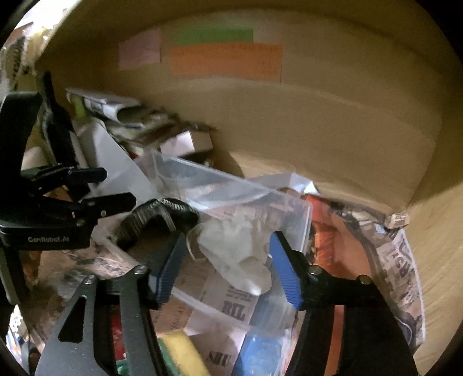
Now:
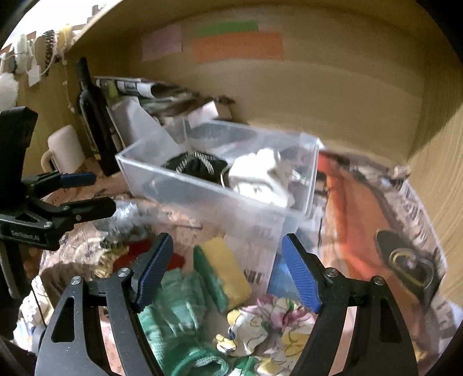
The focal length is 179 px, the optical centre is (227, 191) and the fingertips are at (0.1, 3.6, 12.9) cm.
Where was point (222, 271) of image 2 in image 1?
[184, 366]
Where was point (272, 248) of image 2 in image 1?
[242, 329]
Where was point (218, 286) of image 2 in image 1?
out of view
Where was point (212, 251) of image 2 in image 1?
[174, 347]
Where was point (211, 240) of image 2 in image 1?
[172, 332]
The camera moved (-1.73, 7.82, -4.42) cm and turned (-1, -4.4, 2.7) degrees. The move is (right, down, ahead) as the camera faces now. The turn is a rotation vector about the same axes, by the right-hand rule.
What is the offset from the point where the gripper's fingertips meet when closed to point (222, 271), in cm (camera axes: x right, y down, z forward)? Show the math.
In image 1: (184, 366)
Lens distortion: too large to triangulate
Estimated depth ≈ 13.9 cm
Right of the camera ≈ -0.4 cm
Down from the camera ≈ 6.6 cm
From the fingertips = (right, down, depth) - fingertips = (-0.4, 6.6, 13.9) - (0.1, 3.6, 12.9) = (-0.5, 3.0, 1.0) cm
Between the fingers? no
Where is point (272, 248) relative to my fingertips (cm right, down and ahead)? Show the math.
In image 1: (242, 329)
Lens distortion: too large to triangulate
Estimated depth ≈ 18.9 cm
Right of the camera ≈ 5.0 cm
Down from the camera ≈ 6.3 cm
From the fingertips = (right, down, depth) - fingertips = (5.0, 6.3, 18.9) - (0.1, 3.6, 12.9) = (4.9, 2.7, 6.0) cm
Between the fingers? no
